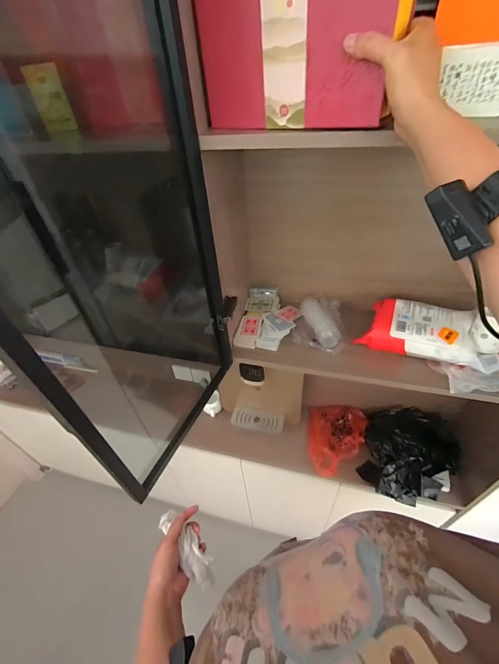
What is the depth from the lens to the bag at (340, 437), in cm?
107.3
